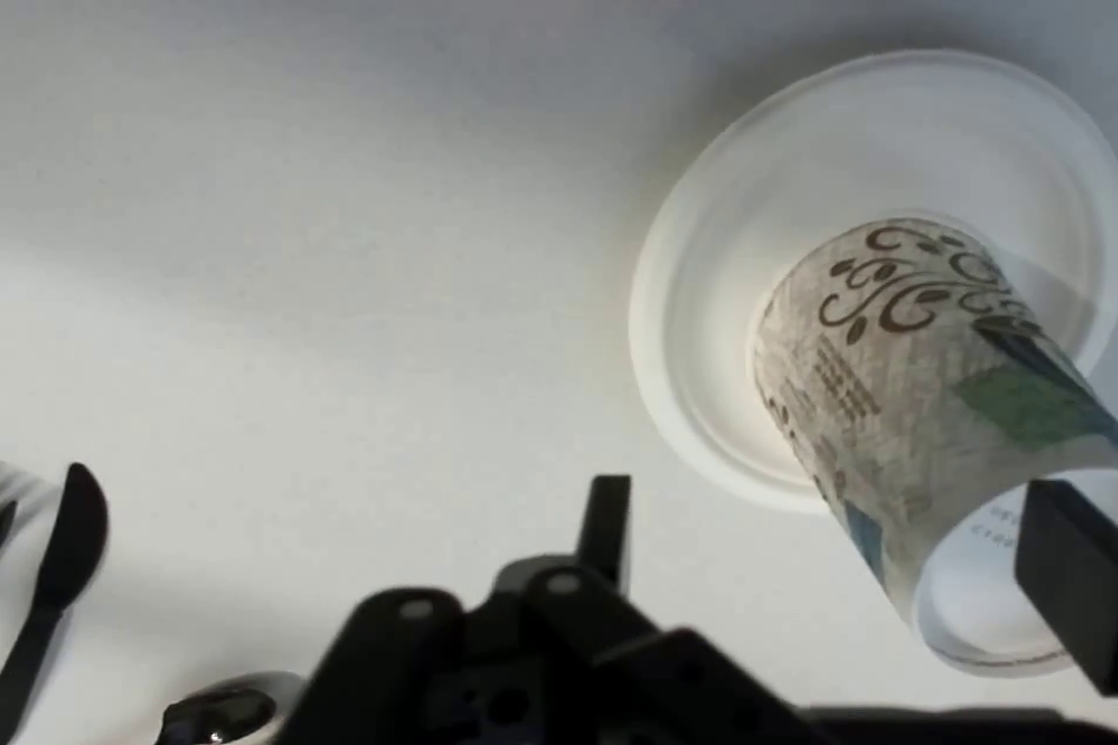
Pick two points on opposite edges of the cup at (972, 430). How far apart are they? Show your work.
True size ≈ 6.6 cm
Edges: (844, 529), (1069, 357)
Size in the image = √((1069 − 844)² + (529 − 357)²) = 283 px
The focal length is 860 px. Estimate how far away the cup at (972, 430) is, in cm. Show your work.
Depth = focal length × true size ÷ size in the image = 860 × 6.6 ÷ 283 = 20.1 cm
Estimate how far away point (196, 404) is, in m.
0.264
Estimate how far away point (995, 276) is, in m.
0.238
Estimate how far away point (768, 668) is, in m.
0.371
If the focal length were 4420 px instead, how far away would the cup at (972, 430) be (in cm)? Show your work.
Depth = focal length × true size ÷ size in the image = 4420 × 6.6 ÷ 283 = 103.1 cm
